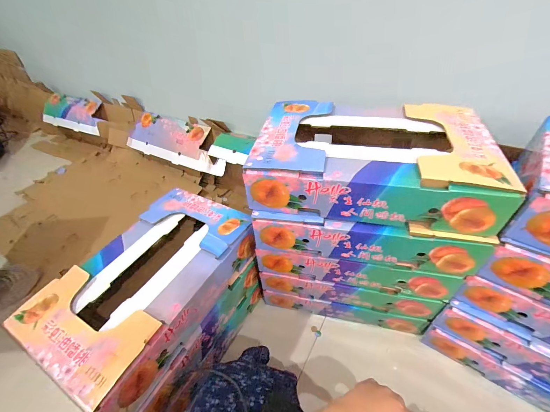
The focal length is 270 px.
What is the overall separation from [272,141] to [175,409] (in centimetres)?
54.2

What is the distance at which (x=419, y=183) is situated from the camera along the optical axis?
37.9 centimetres

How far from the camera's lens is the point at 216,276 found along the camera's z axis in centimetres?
51.4

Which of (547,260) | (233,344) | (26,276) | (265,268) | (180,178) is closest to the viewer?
(547,260)

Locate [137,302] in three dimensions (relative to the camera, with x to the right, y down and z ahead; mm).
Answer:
(-236, 166, 460)

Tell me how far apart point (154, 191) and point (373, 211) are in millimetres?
923

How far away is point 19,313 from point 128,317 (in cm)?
18.9

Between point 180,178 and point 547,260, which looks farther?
point 180,178

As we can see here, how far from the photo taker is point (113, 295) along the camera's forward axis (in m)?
0.50

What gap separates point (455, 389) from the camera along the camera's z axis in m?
0.57

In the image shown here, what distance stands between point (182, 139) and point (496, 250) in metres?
1.02

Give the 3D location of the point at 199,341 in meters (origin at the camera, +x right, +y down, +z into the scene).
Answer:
(-0.148, 0.267, 0.524)

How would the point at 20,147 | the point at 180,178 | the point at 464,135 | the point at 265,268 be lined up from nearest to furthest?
the point at 464,135 → the point at 265,268 → the point at 180,178 → the point at 20,147

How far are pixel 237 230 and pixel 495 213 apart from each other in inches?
17.12

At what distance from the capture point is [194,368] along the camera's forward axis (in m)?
0.54

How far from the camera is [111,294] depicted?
0.50 metres

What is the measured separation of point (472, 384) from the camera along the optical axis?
573 mm

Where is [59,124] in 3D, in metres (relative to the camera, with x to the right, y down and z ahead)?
(-1.211, -0.458, 1.499)

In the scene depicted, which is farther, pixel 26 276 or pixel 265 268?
pixel 26 276

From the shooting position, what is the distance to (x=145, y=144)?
1.15 meters

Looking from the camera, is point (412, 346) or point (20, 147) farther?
point (20, 147)

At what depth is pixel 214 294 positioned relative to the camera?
20.72 inches

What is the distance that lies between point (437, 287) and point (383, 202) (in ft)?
0.79
